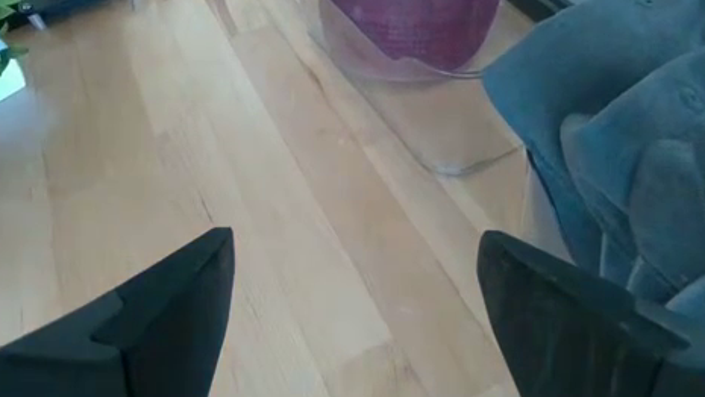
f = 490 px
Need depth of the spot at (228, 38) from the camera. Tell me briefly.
Approximately 46.1 centimetres.
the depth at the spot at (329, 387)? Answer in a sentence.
It's about 27.6 centimetres away.
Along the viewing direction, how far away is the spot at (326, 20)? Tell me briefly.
Roughly 42.3 centimetres.
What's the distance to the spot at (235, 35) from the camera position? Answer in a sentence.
Its depth is about 46.1 centimetres.
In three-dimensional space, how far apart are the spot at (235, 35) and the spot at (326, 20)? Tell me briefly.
Around 9.7 centimetres.
